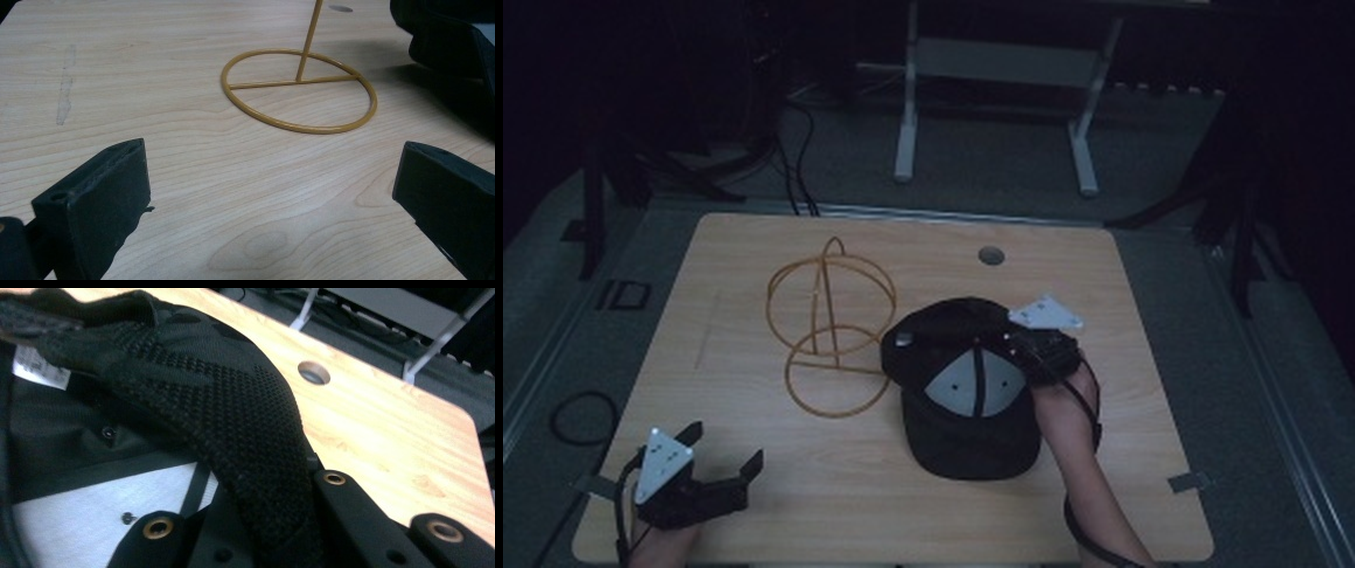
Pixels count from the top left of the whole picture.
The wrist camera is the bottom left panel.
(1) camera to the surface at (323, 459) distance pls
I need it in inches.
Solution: 10.8
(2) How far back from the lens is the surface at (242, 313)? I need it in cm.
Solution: 41.2
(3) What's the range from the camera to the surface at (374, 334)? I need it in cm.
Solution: 179.5
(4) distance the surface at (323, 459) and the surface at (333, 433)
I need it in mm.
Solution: 43
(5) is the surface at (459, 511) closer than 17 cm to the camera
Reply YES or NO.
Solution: NO
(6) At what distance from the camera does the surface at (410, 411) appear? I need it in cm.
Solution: 36.0
